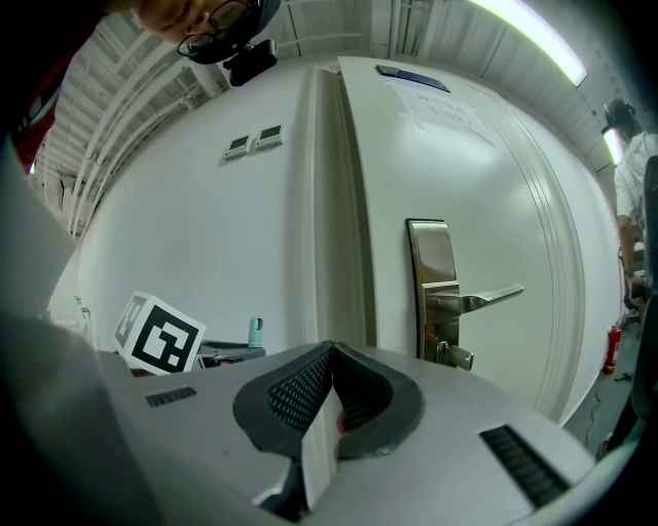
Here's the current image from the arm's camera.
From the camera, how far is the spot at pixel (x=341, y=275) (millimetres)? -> About 288 millimetres.
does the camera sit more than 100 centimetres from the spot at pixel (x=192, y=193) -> no
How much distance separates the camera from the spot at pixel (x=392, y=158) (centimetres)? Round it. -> Estimated at 25 centimetres.
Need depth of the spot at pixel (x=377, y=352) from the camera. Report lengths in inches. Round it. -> Estimated at 3 inches.
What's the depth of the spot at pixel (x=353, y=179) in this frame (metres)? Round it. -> 0.32 metres.
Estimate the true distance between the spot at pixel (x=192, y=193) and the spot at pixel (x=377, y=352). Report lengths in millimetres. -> Around 643 millimetres, point to point.
